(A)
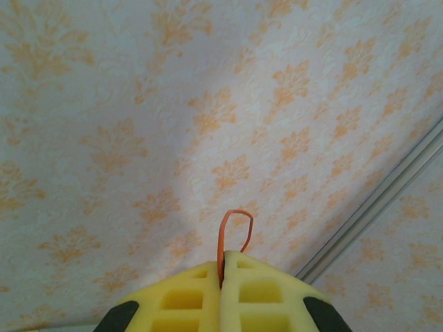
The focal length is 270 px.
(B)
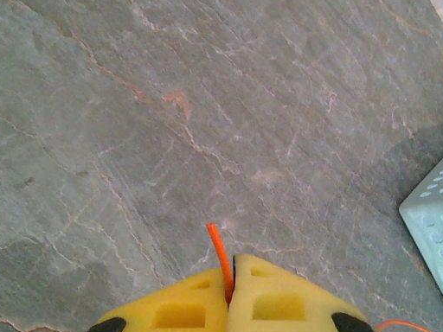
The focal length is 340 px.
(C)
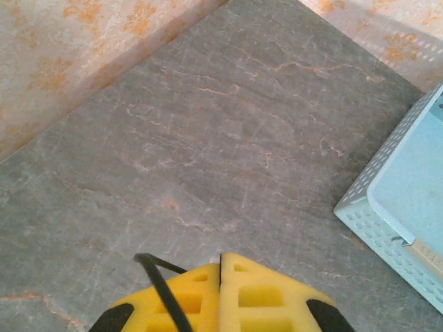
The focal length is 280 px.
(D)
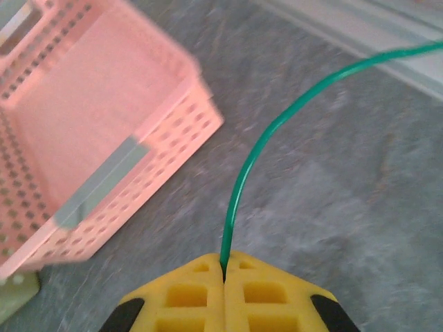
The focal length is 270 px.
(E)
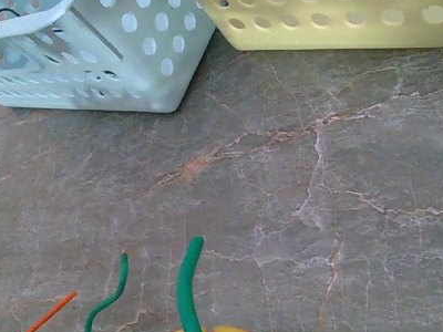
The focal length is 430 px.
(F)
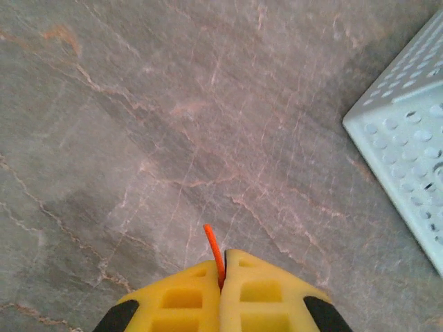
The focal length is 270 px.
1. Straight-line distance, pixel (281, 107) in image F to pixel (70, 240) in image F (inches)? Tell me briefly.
It comes to 6.4 inches.
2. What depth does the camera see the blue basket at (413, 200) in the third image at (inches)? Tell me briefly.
The blue basket at (413, 200) in the third image sits about 15.4 inches away.
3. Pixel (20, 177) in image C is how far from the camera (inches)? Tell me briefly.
12.2 inches or so.
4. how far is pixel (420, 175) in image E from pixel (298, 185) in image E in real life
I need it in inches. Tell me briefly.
Somewhere around 1.8 inches.
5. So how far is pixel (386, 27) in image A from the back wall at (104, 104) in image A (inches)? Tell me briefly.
Somewhere around 12.2 inches.
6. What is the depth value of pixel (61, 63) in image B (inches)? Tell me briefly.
I'd say 7.0 inches.
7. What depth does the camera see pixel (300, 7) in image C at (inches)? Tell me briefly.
Pixel (300, 7) in image C sits about 19.9 inches away.
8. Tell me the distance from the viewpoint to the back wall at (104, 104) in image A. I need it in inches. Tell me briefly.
8.1 inches from the camera.
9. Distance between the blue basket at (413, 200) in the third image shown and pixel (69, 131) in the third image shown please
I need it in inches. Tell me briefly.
Estimated: 18.3 inches.
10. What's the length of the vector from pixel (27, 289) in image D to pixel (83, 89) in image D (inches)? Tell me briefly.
Somewhere around 9.1 inches.
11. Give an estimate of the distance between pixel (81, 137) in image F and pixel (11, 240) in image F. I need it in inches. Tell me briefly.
Roughly 2.2 inches.
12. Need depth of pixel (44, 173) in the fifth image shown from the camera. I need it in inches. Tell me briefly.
Roughly 10.8 inches from the viewpoint.
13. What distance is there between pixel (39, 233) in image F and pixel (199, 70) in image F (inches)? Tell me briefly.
Estimated: 5.0 inches.
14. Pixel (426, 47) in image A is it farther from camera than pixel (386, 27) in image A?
yes
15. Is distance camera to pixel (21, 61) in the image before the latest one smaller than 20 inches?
yes
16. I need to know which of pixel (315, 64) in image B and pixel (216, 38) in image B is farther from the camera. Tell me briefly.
That would be pixel (315, 64) in image B.
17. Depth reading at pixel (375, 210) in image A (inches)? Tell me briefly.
It's 22.7 inches away.
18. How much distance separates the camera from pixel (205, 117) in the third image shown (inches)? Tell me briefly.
15.0 inches or so.
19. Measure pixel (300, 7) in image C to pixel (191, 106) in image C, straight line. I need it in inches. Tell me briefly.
11.8 inches
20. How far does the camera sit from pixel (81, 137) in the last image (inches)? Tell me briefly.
5.5 inches.
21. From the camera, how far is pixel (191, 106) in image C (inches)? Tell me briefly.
Around 15.2 inches.
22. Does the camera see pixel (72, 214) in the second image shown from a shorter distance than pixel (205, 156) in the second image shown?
yes
